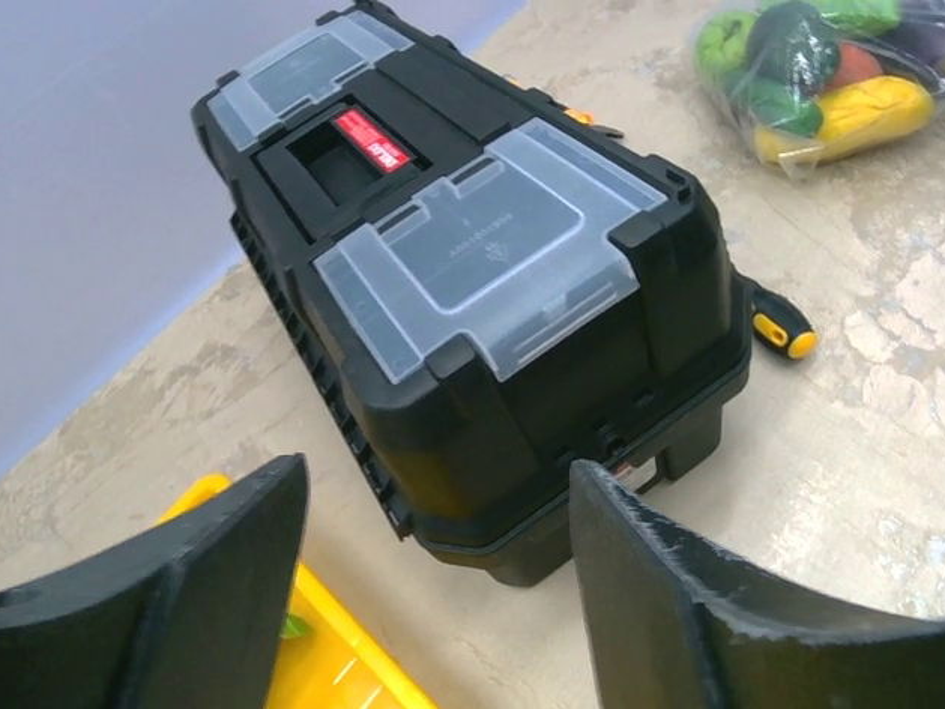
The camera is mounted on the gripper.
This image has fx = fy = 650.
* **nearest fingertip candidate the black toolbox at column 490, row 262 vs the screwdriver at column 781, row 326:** The black toolbox
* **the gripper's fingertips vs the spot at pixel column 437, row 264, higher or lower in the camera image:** Lower
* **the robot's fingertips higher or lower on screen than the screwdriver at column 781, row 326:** Lower
